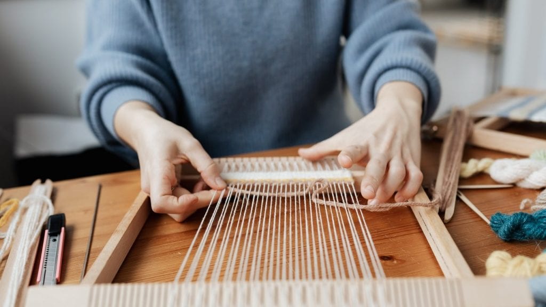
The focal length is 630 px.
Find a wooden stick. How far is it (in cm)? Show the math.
Location: (451, 158)
Edge pixels: (444, 221), (459, 110)
Apparent size = √((459 − 444)² + (221 − 110)²) = 112 px
Real size ≈ 14.8 cm
Distance = focal length × real size / apparent size = 630 × 14.8 / 112 = 83.2 cm
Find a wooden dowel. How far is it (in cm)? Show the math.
Location: (90, 234)
Edge pixels: (81, 282), (100, 184)
Apparent size = √((100 − 81)² + (282 − 184)²) = 100 px
Real size ≈ 10.7 cm
Distance = focal length × real size / apparent size = 630 × 10.7 / 100 = 67.4 cm
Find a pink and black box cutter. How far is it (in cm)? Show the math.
Location: (51, 251)
Edge pixels: (46, 285), (58, 214)
Apparent size = √((58 − 46)² + (285 − 214)²) = 72 px
Real size ≈ 7.6 cm
Distance = focal length × real size / apparent size = 630 × 7.6 / 72 = 66.5 cm
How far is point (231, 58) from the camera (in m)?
0.982
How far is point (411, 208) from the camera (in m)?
0.699
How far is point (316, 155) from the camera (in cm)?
77.8
